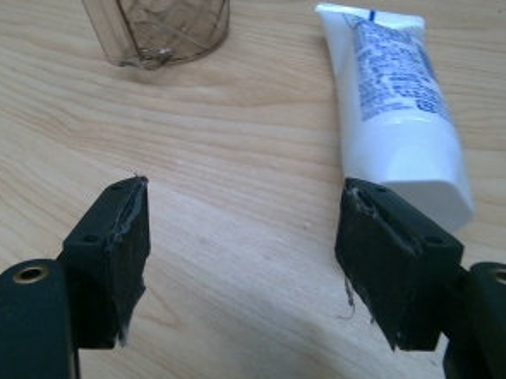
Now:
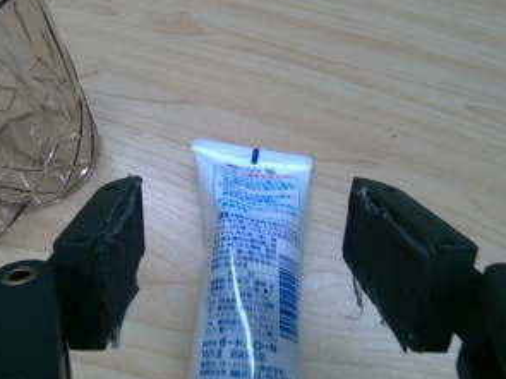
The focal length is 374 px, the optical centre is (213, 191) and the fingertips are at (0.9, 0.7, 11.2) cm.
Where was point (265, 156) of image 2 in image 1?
[380, 17]
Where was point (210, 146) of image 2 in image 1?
[333, 6]
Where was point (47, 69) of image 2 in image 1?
out of view
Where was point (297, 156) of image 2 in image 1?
[410, 17]
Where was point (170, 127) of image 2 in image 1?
[289, 15]
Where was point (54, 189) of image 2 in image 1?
[200, 40]
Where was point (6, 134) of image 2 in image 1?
out of view
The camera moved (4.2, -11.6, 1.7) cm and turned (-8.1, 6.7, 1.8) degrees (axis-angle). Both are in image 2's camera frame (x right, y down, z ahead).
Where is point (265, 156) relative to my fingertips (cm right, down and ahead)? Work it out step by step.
In image 1: (380, 17)
Lens distortion: small
With the camera's turn undone = (380, 17) rotated by (8.1, -6.7, -1.8) degrees = (334, -47)
Shift in y = -47 - 156 = -203 px
Pixels from centre = -47 - 191 = -238 px
Depth = (focal length * move down - pixels from centre * move ahead) / shift = (374 * (-11.6) - (-238) * 1.7) / (-203) = (-4338.4 - (-404.6)) / (-203) = -3933.8 / (-203) = 19.4 cm
Right of the camera = (x - centre x) * depth / focal length = (265 - 213) * 19.4 / 374 = 2.7 cm
Down from the camera = (y - centre y) * depth / focal length = (156 - 191) * 19.4 / 374 = -1.8 cm
From the fingertips = (right, down, depth) - fingertips = (2.7, -1.8, 19.4) - (0.9, 0.7, 11.2) = (1.8, -2.5, 8.2) cm
Between the fingers? no
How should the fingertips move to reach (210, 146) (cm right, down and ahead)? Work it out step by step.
In image 1: (333, 6)
Lens distortion: small
With the camera's turn undone = (333, 6) rotated by (8.1, -6.7, -1.8) degrees = (287, -61)
Shift in y = -61 - 146 = -207 px
Pixels from centre = -61 - 191 = -252 px
Depth = (focal length * move down - pixels from centre * move ahead) / shift = (374 * (-11.6) - (-252) * 1.7) / (-207) = (-4338.4 - (-428.4)) / (-207) = -3910 / (-207) = 18.9 cm
Right of the camera = (x - centre x) * depth / focal length = (210 - 213) * 18.9 / 374 = -0.2 cm
Down from the camera = (y - centre y) * depth / focal length = (146 - 191) * 18.9 / 374 = -2.3 cm
From the fingertips = (right, down, depth) - fingertips = (-0.2, -2.3, 18.9) - (0.9, 0.7, 11.2) = (-1.1, -3.0, 7.7) cm
Between the fingers? no
